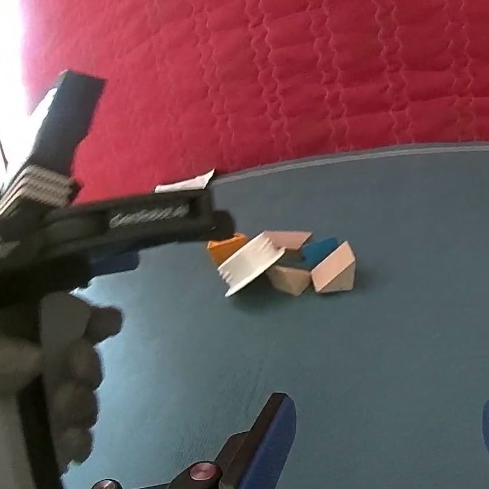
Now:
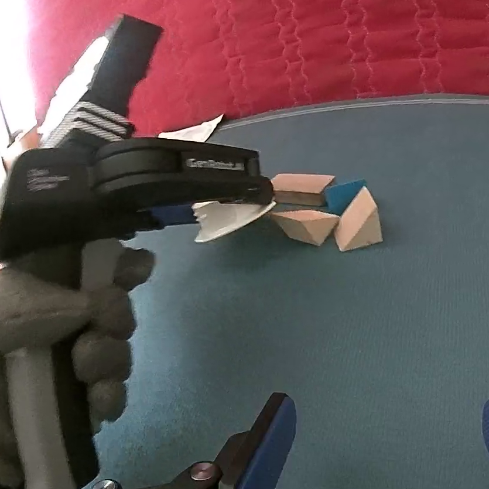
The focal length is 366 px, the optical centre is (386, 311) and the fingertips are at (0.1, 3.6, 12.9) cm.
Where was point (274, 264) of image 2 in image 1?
[261, 314]
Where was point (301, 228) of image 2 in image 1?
[284, 280]
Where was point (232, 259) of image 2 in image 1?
[223, 312]
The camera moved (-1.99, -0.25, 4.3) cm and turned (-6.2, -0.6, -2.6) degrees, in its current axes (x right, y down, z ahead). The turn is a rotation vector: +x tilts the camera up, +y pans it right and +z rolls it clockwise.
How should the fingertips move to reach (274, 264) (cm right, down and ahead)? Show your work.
Same point in image 1: (261, 314)
Lens distortion: small
Corrected for the turn = (261, 314) rotated by (6.2, 0.6, 2.6) degrees = (265, 269)
Parallax in x = 265 - 274 = -9 px, too small to triangulate
Depth by eye ≈ 23.6 cm
Right of the camera ≈ -7.5 cm
Down from the camera ≈ -3.2 cm
From the fingertips = (right, down, depth) - fingertips = (-7.5, -3.2, 23.6) - (0.1, 3.6, 12.9) = (-7.6, -6.8, 10.7) cm
Is that point where the fingertips would close? no
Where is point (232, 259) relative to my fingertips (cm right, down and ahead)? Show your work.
Same point in image 1: (223, 312)
Lens distortion: too large to triangulate
Depth by eye ≈ 24.6 cm
Right of the camera ≈ -11.1 cm
Down from the camera ≈ -3.7 cm
From the fingertips = (right, down, depth) - fingertips = (-11.1, -3.7, 24.6) - (0.1, 3.6, 12.9) = (-11.2, -7.3, 11.7) cm
Is that point where the fingertips would close? no
